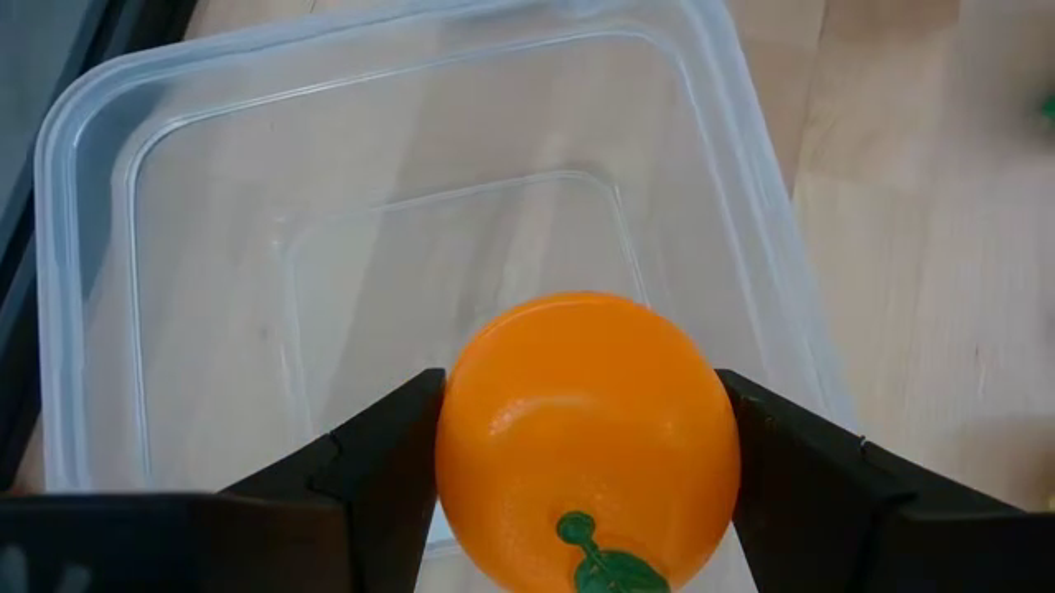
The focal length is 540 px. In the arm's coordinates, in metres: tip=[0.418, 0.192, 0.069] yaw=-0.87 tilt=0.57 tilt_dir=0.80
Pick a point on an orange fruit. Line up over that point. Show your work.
Orange fruit: at (587, 443)
Going straight down, the gripper lands at: (581, 395)
Gap right in the picture ≈ 0.000 m
Gap up in the picture ≈ -0.008 m
Picture right, in the arm's axes = (cos(yaw), sin(yaw)) = (cos(-0.87), sin(-0.87)) = (0.645, -0.764)
Picture up, in the arm's axes = (-sin(yaw), cos(yaw)) = (0.764, 0.645)
Move = gap right × picture right + gap up × picture up = 0.000 × (0.645, -0.764) + (-0.008) × (0.764, 0.645) = (-0.006, -0.005) m
Goal = tip + move = (0.418, 0.192) + (-0.006, -0.005) = (0.412, 0.187) m
Length of the move = √((-0.006)² + (-0.005)²) = 0.008 m
Lined up before the move (within 0.02 m)? 0.008 < 0.02, so yes
